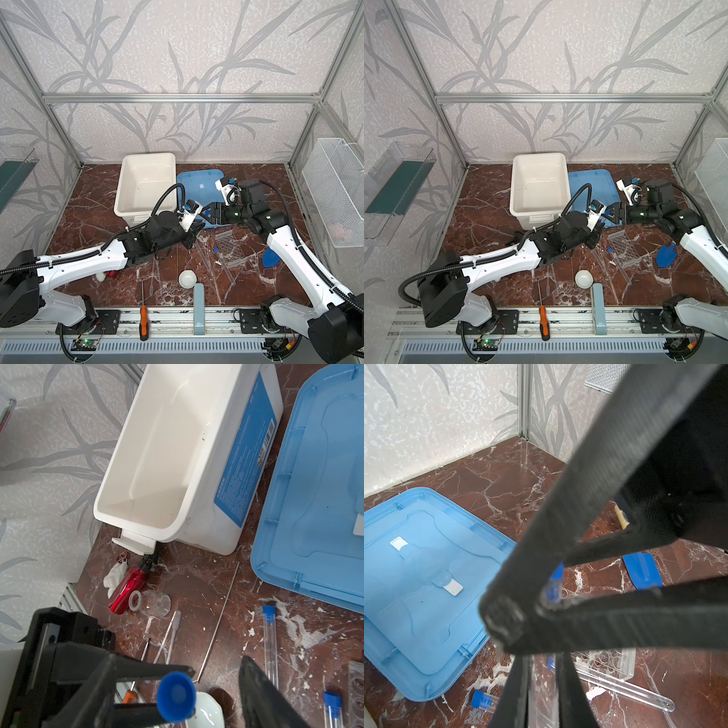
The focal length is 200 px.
How much is the distance from the point at column 1, row 485 to the point at column 156, row 491 (millimetres)? Answer: 469 mm
Tell me how far into the scene the point at column 61, row 649 sits, measured from the camera. I need it in millimetres. Answer: 120 mm
What's the depth to the point at column 1, row 485 (millimetres)? Answer: 560 mm
Is the point at column 221, row 404 at less than 520 mm from the camera? Answer: yes
Where along the depth axis is the point at column 358, row 420, counting from the camera (millimetres)? Answer: 294 mm
